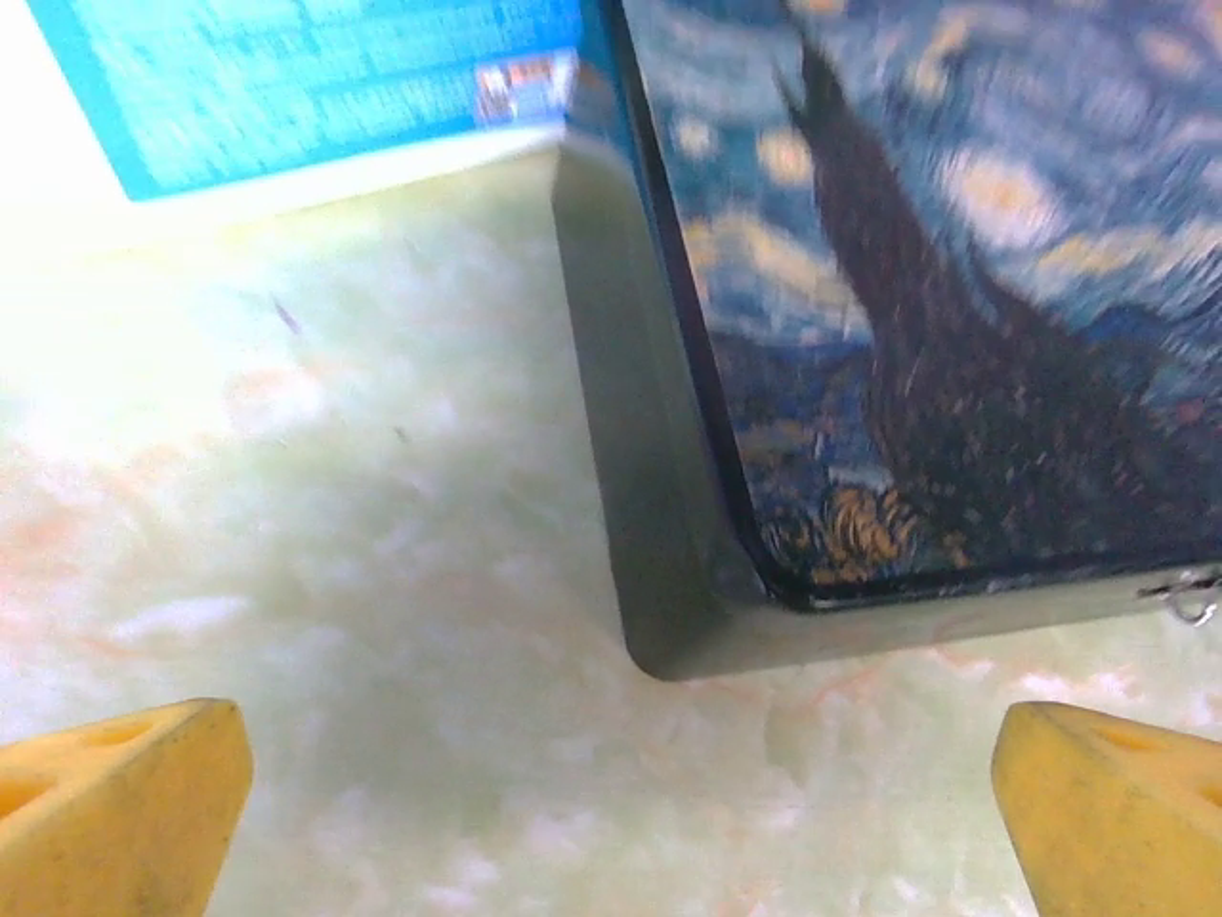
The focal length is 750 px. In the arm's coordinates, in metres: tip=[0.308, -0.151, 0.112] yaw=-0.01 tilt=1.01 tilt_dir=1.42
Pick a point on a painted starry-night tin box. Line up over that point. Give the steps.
Painted starry-night tin box: pixel (936, 218)
Spot straight below the gripper: (528, 766)
Offset right in the picture ~ 0.072 m
Offset up in the picture ~ 0.109 m
Picture right, in the arm's axes = (cos(yaw), sin(yaw)) = (cos(-0.01), sin(-0.01)) = (1.000, -0.010)
Picture up, in the arm's axes = (-sin(yaw), cos(yaw)) = (0.010, 1.000)
Move = offset right * picture right + offset up * picture up = 0.072 * (1.000, -0.010) + 0.109 * (0.010, 1.000) = (0.073, 0.108) m
New position = tip + move = (0.308, -0.151) + (0.073, 0.108) = (0.381, -0.043) m
Length of the move = sqrt(0.073**2 + 0.108**2) = 0.130 m
Already lined up (within 0.02 m)? 0.130 >= 0.02, so no
